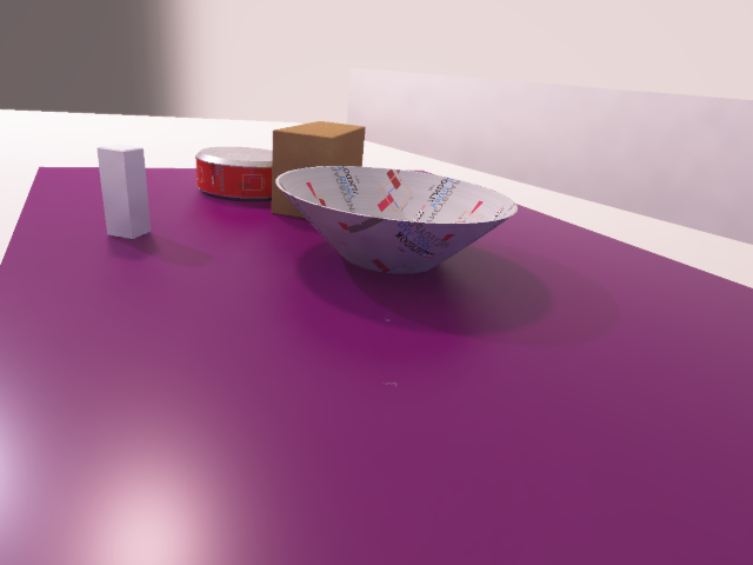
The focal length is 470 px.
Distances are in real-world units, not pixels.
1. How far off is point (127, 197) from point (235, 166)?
12.1 centimetres
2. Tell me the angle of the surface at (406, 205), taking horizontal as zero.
46°
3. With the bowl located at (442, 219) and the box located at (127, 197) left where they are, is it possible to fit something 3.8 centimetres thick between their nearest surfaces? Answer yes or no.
yes
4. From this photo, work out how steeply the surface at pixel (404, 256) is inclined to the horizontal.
46°
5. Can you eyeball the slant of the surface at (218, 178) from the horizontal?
90°
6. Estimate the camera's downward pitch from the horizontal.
23°
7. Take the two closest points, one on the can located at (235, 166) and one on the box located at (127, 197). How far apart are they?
10.0 centimetres
